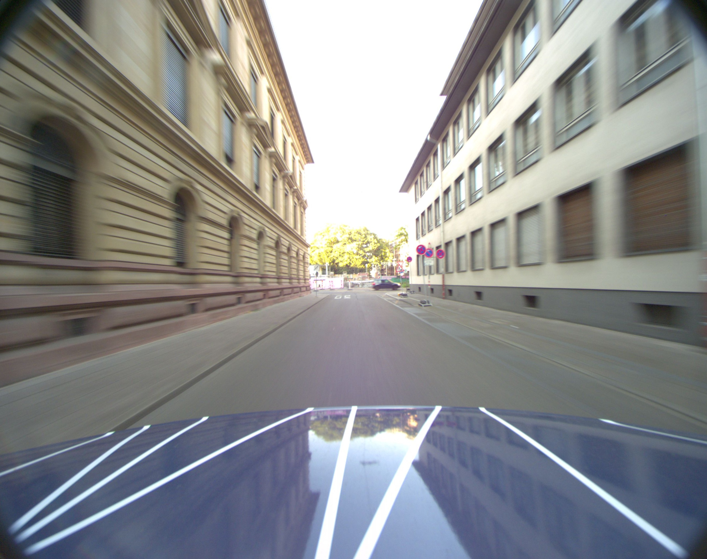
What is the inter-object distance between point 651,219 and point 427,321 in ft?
21.3

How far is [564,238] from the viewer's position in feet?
24.5

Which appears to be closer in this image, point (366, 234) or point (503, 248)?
point (503, 248)

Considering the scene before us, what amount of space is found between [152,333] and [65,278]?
198 centimetres

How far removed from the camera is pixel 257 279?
526 inches

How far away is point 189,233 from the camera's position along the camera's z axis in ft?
27.8

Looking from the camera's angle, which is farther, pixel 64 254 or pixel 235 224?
pixel 235 224

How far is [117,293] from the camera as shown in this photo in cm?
543

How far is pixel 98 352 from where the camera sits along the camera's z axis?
479 centimetres

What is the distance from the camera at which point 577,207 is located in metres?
7.04

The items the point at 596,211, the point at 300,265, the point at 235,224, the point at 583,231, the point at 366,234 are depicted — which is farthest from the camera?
the point at 366,234

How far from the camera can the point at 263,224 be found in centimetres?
1464

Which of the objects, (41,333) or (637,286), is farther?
(637,286)

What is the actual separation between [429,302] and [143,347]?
15.0m

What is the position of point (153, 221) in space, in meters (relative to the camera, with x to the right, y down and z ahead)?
(-5.30, -1.60, 6.56)

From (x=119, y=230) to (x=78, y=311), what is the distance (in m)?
1.97

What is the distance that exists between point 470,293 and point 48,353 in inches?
569

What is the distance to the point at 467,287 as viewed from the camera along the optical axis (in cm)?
1355

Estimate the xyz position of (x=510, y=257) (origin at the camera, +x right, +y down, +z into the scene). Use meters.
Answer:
(6.13, -0.96, 9.79)

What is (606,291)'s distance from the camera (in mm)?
6096

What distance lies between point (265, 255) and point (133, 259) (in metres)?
9.19

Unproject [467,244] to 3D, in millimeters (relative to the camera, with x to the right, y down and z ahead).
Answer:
(6072, -2000, 13344)

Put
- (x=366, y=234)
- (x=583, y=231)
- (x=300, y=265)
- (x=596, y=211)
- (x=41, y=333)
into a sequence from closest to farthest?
(x=41, y=333)
(x=596, y=211)
(x=583, y=231)
(x=300, y=265)
(x=366, y=234)
